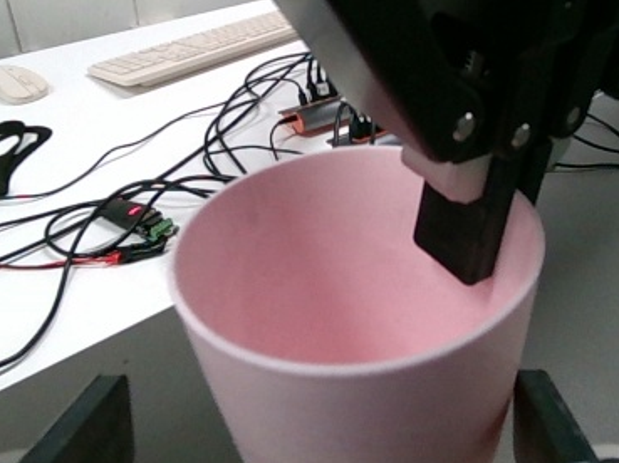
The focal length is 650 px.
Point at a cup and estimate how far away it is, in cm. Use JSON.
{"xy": [361, 369], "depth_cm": 11.4}
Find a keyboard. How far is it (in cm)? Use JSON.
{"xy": [178, 59], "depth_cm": 100.7}
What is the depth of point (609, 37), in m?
0.14
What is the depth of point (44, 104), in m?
0.91
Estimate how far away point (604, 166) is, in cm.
77.5
